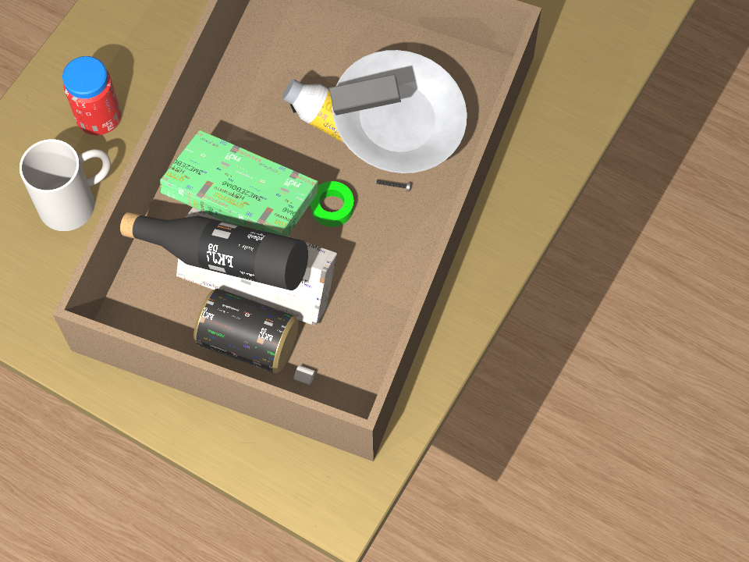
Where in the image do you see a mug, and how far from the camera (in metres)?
(53, 173), 2.015 metres

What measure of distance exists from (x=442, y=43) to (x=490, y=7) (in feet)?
0.375

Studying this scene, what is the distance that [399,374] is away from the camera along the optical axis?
185.3 centimetres

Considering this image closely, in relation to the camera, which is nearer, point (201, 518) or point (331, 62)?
point (331, 62)

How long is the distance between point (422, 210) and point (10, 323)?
21.17 inches

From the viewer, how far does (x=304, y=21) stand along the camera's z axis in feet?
7.001

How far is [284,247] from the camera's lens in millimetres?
1813

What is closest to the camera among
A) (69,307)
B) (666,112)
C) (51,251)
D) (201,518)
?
(69,307)

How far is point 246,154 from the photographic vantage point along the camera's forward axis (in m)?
1.953

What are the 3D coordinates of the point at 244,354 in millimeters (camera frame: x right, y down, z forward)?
(-156, 88, 1890)

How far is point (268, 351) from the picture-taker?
187.7 cm

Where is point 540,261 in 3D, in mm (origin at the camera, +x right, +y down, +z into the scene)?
(212, -25, 2013)

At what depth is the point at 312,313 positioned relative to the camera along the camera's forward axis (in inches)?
75.93

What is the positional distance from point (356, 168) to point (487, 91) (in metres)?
0.207

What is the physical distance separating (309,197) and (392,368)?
0.255m

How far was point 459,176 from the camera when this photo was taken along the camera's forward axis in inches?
80.31

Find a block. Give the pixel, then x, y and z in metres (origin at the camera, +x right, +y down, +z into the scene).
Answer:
(364, 94), at (-0.012, -0.230, 1.948)

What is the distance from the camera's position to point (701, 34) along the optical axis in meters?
3.153

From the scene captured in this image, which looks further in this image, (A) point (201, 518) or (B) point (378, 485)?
(A) point (201, 518)
